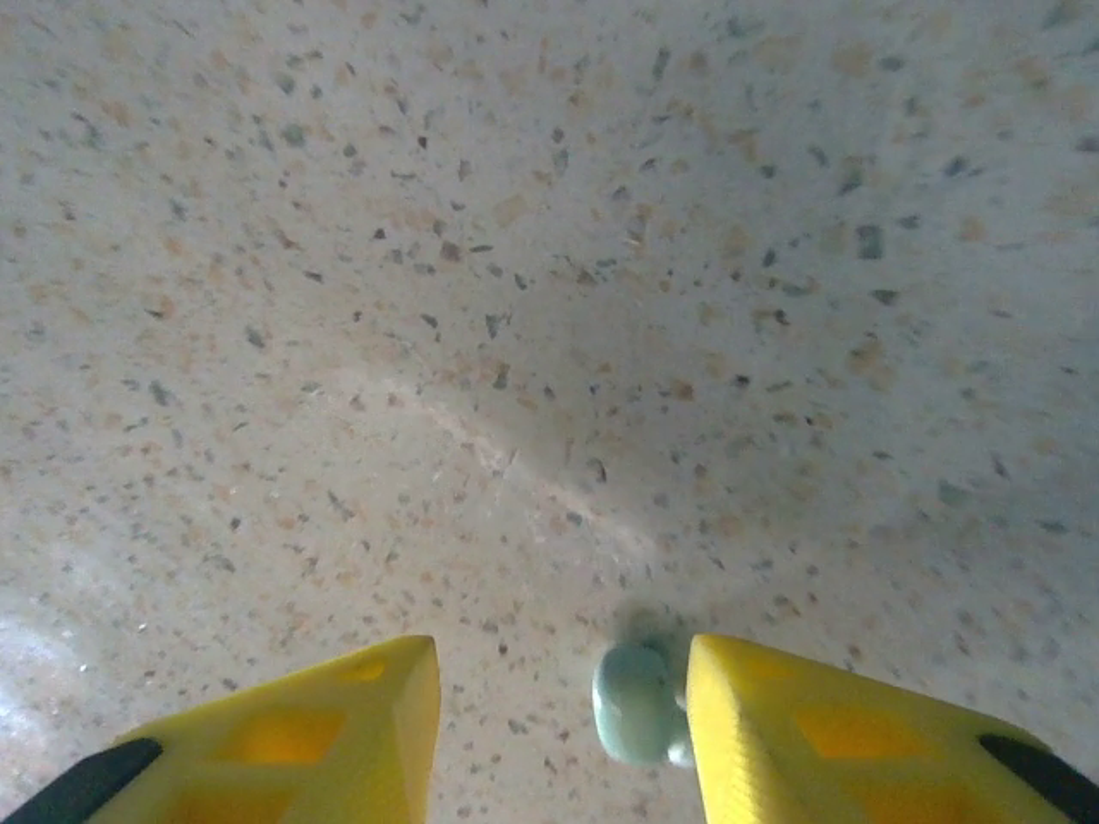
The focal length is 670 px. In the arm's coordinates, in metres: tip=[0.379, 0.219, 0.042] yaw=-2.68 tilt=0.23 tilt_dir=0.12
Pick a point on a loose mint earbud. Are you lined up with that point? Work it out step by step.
Loose mint earbud: pixel (639, 701)
Where the gripper would land: (594, 557)
Error right in the image ~ 0.011 m
Error up in the image ~ -0.023 m
Image right, in the arm's axes = (cos(yaw), sin(yaw)) = (cos(-2.68), sin(-2.68)) = (-0.895, -0.445)
Image up, in the arm's axes = (-sin(yaw), cos(yaw)) = (0.445, -0.895)
Move = error right * image right + error up * image up = 0.011 * (-0.895, -0.445) + (-0.023) * (0.445, -0.895) = (-0.020, 0.016) m
Goal = tip + move = (0.379, 0.219) + (-0.020, 0.016) = (0.359, 0.235) m
Distance to move = sqrt((-0.020)**2 + 0.016**2) = 0.026 m
Lined up (within 0.02 m)? 0.026 >= 0.02, so no
